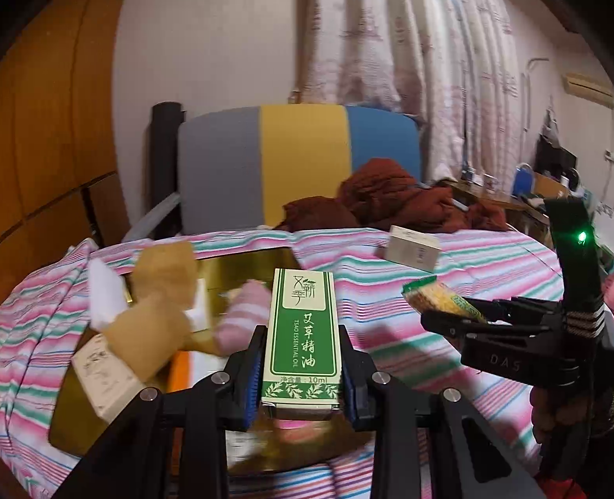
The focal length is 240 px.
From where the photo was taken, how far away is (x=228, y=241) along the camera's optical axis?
0.45 meters

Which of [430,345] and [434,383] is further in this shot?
[430,345]

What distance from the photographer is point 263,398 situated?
7.3 cm

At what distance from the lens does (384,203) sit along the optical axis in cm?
51.6

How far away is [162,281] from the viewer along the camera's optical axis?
22.1cm

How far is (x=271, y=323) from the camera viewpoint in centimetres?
10.1

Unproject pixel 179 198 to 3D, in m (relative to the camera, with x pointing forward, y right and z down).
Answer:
(0.918, -0.544, -0.226)

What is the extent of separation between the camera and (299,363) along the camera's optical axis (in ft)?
0.28

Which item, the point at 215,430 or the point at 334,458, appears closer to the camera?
the point at 215,430

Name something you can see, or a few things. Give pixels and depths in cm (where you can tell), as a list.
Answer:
- small cream carton (413,247): 38.1 cm
- cluttered desk (540,189)
- pink striped sock (242,314): 18.7 cm
- tablecloth (482,259): 43.1 cm
- cracker packet (433,297): 19.6 cm
- gold-lined box (242,264): 32.3 cm

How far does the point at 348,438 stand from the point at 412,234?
343 mm

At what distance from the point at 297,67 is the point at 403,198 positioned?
3.268ft

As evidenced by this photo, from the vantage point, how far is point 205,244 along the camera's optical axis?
17.31 inches

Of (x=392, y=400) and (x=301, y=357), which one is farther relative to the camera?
(x=301, y=357)

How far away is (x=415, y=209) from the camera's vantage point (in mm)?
477

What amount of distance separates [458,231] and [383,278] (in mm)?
358

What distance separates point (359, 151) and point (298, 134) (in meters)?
0.27

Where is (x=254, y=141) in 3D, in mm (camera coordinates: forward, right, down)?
(909, -211, -447)
